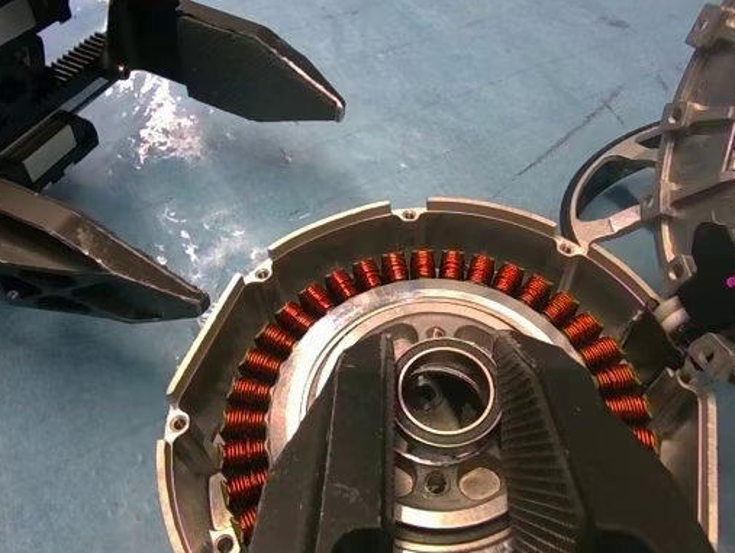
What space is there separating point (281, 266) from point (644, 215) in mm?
75

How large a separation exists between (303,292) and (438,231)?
0.033 meters

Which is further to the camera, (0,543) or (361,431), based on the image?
(0,543)

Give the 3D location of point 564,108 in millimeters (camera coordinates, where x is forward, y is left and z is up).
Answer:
(195, -68, 57)

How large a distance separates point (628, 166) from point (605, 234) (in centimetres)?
4.0

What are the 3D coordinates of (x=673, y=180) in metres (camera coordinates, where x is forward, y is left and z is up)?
(0.111, -0.060, 0.019)

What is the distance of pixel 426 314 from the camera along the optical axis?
11.7 centimetres

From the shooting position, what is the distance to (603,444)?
0.218 feet

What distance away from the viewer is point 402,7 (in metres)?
0.243

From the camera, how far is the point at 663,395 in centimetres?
10.4

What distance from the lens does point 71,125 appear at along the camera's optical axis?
0.532 ft

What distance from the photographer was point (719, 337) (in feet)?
0.302

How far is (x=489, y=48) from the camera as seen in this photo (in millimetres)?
220

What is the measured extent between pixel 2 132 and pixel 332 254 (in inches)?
3.66

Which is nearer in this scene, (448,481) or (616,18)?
(448,481)

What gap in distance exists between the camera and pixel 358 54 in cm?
22.3

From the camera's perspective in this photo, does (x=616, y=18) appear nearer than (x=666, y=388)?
No

